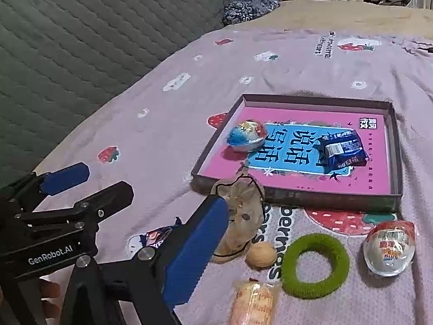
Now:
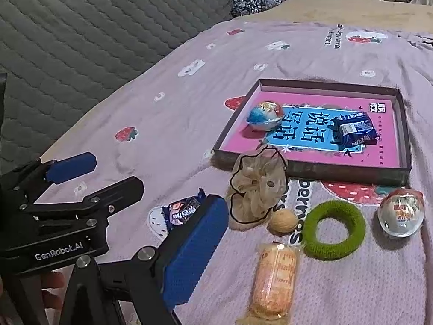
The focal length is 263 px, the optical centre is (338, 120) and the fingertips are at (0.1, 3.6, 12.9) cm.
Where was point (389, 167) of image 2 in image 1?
[378, 194]
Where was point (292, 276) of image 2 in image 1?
[267, 318]
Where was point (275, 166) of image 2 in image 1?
[252, 196]
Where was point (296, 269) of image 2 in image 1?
[273, 309]
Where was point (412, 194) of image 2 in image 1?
[401, 228]
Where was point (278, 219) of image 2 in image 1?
[255, 253]
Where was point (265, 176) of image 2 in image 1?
[241, 207]
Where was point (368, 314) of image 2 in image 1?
out of view
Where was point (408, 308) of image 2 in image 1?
out of view
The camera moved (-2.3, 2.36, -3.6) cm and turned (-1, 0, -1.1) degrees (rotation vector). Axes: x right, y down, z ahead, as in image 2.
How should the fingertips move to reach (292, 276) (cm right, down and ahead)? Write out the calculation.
Same point in image 1: (267, 318)
Lens distortion: too large to triangulate
Depth ≈ 22.6 cm
Right of the camera ≈ -4.6 cm
Down from the camera ≈ 15.6 cm
Offset = (right, down, depth) − fingertips = (-4.6, 15.6, 22.6) − (0.1, 3.6, 12.9) = (-4.7, 12.0, 9.7) cm
Between the fingers? no
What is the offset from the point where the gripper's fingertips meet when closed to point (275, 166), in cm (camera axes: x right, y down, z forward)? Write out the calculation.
Same point in image 1: (252, 196)
Lens distortion: too large to triangulate
Depth ≈ 32.1 cm
Right of the camera = (x − centre x) × depth / focal length = (275 − 338) × 32.1 / 263 = -7.7 cm
Down from the camera = (y − centre y) × depth / focal length = (166 − 120) × 32.1 / 263 = 5.6 cm
Offset = (right, down, depth) − fingertips = (-7.7, 5.6, 32.1) − (0.1, 3.6, 12.9) = (-7.8, 2.0, 19.2) cm
Between the fingers? no
